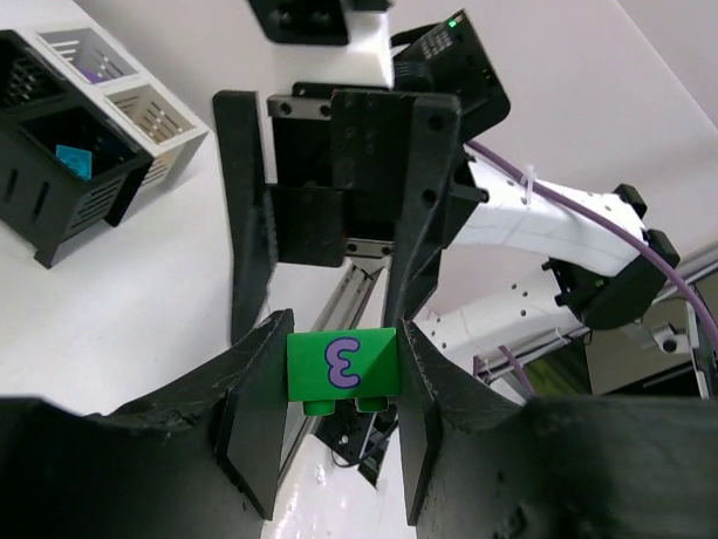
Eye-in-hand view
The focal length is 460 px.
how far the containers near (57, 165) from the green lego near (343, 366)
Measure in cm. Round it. 42 cm
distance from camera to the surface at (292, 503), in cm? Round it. 52 cm
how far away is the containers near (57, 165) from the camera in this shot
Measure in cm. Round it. 42 cm
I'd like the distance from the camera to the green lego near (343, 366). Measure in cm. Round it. 13 cm
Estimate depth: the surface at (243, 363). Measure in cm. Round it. 10 cm
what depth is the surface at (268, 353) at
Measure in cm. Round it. 11 cm
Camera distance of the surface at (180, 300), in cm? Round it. 58 cm
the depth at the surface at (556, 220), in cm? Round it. 38 cm
